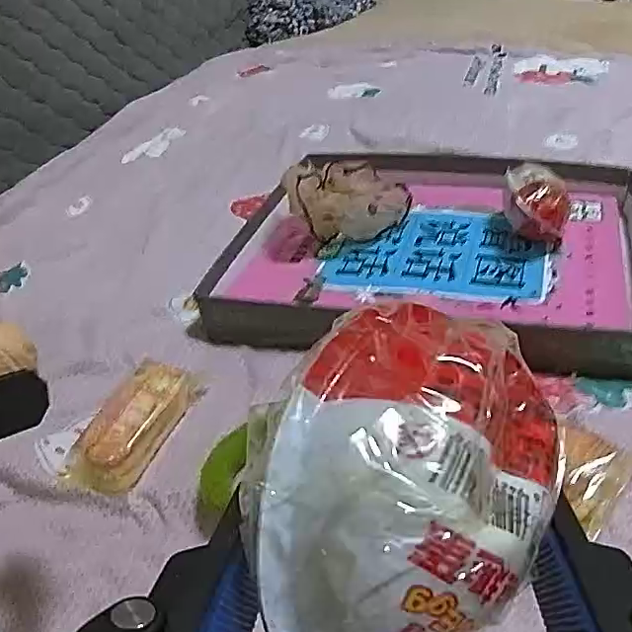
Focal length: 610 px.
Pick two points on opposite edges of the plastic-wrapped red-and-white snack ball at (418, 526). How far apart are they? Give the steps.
Physical span ≈ 5.2 cm
Opposite edges: (293, 376), (495, 618)
Span in pixels = sqrt((495 - 293)^2 + (618 - 376)^2) = 315 px
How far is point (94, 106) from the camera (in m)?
0.855
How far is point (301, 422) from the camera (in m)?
0.095
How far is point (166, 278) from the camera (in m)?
0.461
